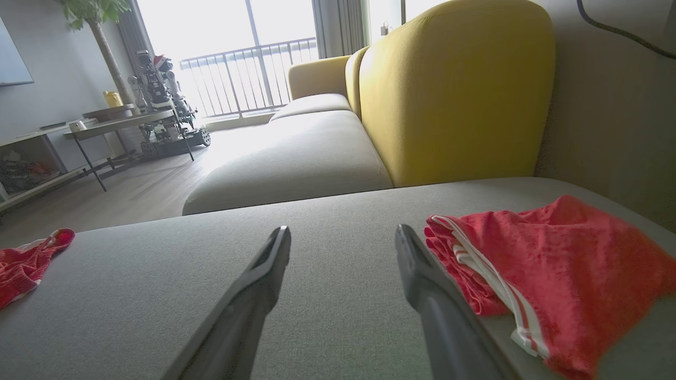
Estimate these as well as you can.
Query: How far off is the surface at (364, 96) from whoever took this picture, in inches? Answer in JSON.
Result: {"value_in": 47.0}
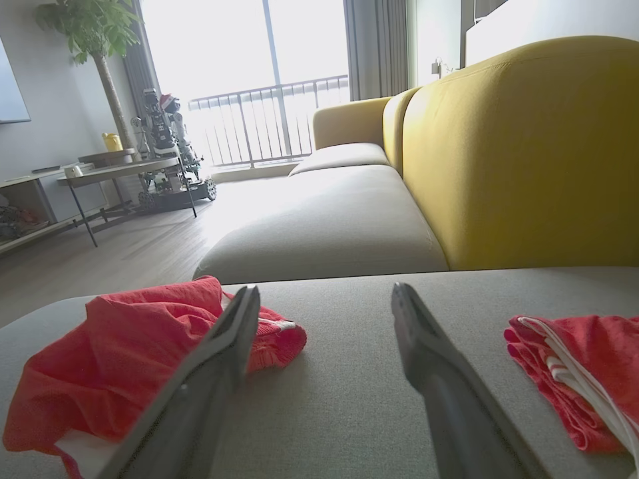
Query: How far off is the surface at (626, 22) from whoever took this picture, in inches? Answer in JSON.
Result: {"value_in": 21.3}
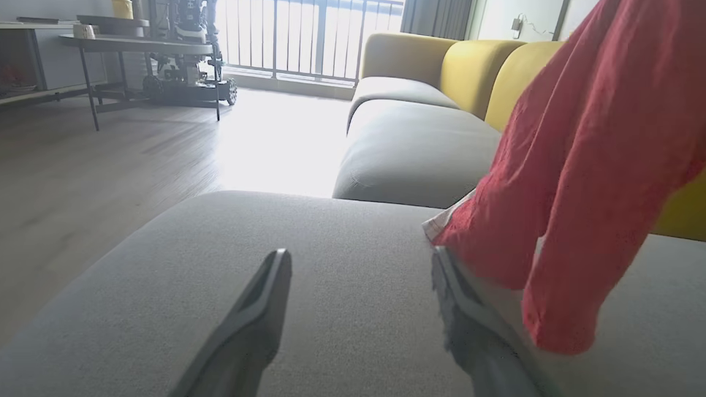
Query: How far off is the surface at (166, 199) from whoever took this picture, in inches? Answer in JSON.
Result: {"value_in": 49.6}
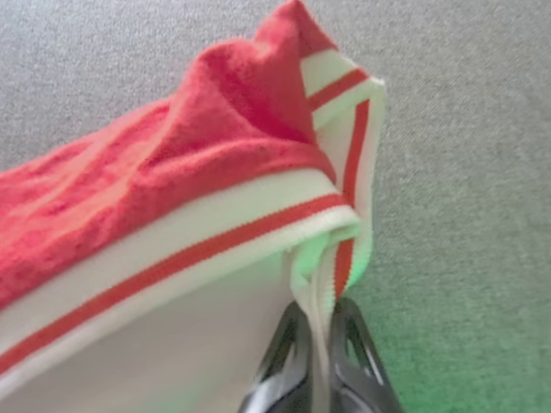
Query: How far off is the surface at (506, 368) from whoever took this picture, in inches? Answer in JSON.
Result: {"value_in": 4.2}
